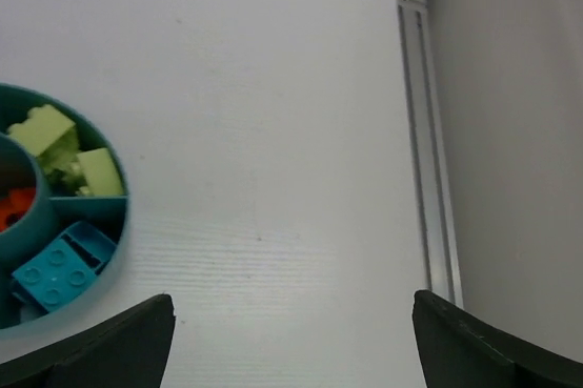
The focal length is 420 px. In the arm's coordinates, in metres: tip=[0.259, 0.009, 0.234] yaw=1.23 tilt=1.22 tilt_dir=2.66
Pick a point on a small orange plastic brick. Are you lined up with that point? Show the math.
Small orange plastic brick: at (8, 208)
Where the gripper would land if it went straight down: (208, 351)
Error right in the image ≈ -0.145 m
Error up in the image ≈ 0.085 m
Image right, in the arm's axes = (cos(yaw), sin(yaw)) = (cos(1.23), sin(1.23)) = (0.334, 0.942)
Image up, in the arm's axes = (-sin(yaw), cos(yaw)) = (-0.942, 0.334)
Move = error right * image right + error up * image up = -0.145 * (0.334, 0.942) + 0.085 * (-0.942, 0.334) = (-0.129, -0.108) m
New position = tip + move = (0.259, 0.009) + (-0.129, -0.108) = (0.130, -0.099) m
Length of the move = sqrt((-0.129)^2 + (-0.108)^2) = 0.168 m
Lined up (within 0.02 m)? 0.168 >= 0.02, so no
